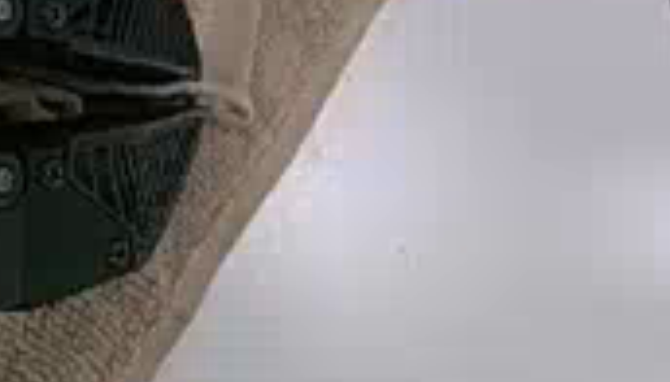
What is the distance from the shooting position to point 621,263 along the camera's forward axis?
465 mm

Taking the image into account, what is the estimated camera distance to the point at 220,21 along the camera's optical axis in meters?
0.234

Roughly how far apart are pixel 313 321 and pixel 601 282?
8.68 inches

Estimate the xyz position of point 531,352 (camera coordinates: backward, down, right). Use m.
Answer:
(-0.387, 0.074, 0.091)

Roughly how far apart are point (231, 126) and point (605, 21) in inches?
11.67

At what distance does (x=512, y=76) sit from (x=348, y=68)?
0.116 metres

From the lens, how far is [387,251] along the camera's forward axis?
30.9cm

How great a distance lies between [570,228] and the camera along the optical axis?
0.420 meters

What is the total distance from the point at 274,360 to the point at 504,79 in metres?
0.174

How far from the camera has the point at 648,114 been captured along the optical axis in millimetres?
501

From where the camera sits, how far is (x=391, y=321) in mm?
312

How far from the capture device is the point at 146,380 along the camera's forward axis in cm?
22.4

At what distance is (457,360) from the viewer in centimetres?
34.3

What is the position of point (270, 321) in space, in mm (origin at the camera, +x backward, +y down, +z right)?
(-267, 39, -18)

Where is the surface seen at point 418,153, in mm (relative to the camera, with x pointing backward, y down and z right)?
(-325, -14, 33)

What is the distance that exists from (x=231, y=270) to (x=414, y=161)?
0.313ft

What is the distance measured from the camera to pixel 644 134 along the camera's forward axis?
0.497 metres
